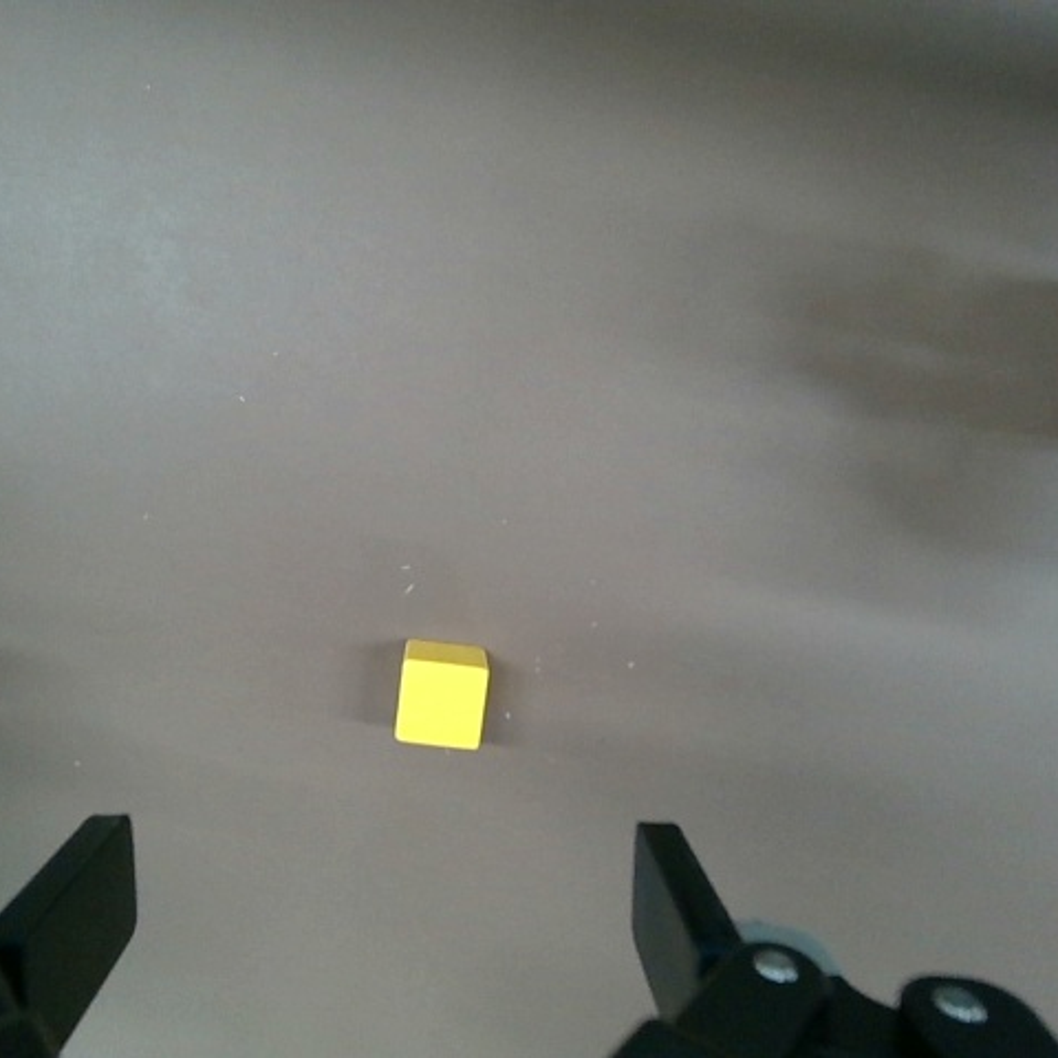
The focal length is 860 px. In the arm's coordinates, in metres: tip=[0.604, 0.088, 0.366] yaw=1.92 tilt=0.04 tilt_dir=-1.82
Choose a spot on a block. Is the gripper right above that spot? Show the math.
Block: pixel (444, 695)
Spot straight below the gripper: (444, 571)
Offset right in the image: about -0.001 m
Offset up in the image: about -0.067 m
Image right, in the arm's axes = (cos(yaw), sin(yaw)) = (cos(1.92), sin(1.92)) = (-0.342, 0.940)
Image up, in the arm's axes = (-sin(yaw), cos(yaw)) = (-0.940, -0.342)
Move = offset right * image right + offset up * image up = -0.001 * (-0.342, 0.940) + (-0.067) * (-0.940, -0.342) = (0.063, 0.022) m
New position = tip + move = (0.604, 0.088) + (0.063, 0.022) = (0.667, 0.110) m
Length of the move = sqrt(0.063^2 + 0.022^2) = 0.067 m
Lined up (within 0.02 m)? 0.067 >= 0.02, so no
